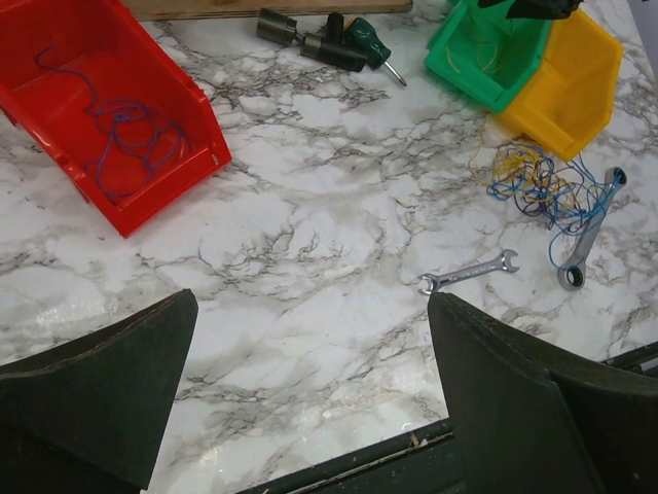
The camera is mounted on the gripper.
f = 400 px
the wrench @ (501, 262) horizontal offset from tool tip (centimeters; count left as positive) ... -21.5
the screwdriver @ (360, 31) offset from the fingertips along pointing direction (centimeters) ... 40.8
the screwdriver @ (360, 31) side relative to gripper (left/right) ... right
